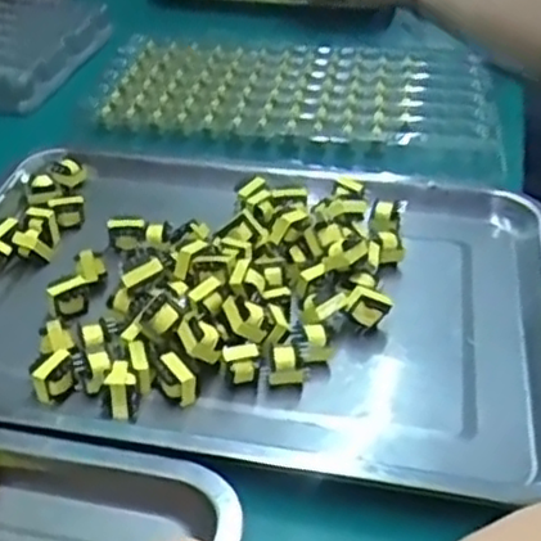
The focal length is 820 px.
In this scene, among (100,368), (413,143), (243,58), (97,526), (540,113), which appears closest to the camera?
(97,526)

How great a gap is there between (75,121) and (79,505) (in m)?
0.402

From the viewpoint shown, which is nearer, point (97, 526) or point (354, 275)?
point (97, 526)

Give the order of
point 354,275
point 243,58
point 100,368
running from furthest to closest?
point 243,58, point 354,275, point 100,368

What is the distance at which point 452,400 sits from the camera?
0.454 m

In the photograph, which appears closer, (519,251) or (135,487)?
(135,487)

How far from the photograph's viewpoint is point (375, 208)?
580 mm

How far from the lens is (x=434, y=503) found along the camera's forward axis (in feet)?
1.248

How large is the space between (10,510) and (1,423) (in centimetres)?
4.5

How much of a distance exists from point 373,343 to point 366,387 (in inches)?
1.80

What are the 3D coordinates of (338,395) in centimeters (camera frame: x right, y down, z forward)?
(3.7, 6.8, 45.3)

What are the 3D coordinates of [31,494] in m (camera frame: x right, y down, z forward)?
(-0.116, 0.108, 0.385)

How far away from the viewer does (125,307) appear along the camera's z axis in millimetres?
487

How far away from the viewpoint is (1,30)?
79.5 centimetres

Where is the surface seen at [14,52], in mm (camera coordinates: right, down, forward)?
(-240, -204, 765)

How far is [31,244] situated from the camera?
53.1 centimetres

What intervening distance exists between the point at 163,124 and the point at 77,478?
37.8 cm

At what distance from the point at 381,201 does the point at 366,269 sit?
88 millimetres

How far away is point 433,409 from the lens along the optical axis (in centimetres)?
44.7

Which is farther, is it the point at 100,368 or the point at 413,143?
the point at 413,143

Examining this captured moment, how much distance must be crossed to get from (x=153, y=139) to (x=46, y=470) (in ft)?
1.192

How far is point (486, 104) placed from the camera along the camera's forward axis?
71.1 cm

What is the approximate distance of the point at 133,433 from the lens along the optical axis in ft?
1.299
